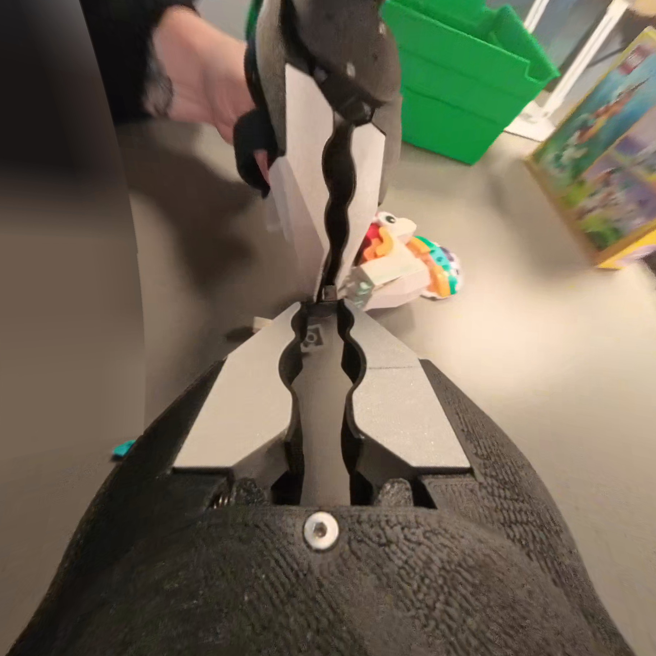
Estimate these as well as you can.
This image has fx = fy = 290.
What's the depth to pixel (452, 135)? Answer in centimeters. About 33.7 cm.
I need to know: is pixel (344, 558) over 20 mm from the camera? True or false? True.
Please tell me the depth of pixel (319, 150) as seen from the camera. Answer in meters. About 0.134 m.
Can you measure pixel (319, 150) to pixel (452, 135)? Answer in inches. About 11.3 in.
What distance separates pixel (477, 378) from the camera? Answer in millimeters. About 212 mm.
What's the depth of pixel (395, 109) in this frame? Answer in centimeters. About 16.9 cm.
